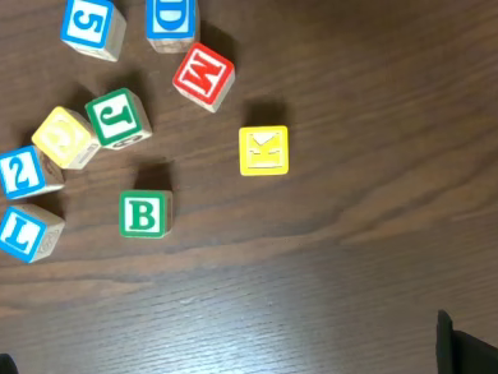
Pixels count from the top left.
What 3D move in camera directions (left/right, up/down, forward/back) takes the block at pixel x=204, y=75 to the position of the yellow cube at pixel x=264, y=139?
right by 1.5 in / down by 1.6 in / forward by 0.1 in
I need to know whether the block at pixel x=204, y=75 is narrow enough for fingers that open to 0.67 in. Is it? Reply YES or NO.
NO
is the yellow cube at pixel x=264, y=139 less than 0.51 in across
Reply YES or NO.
NO
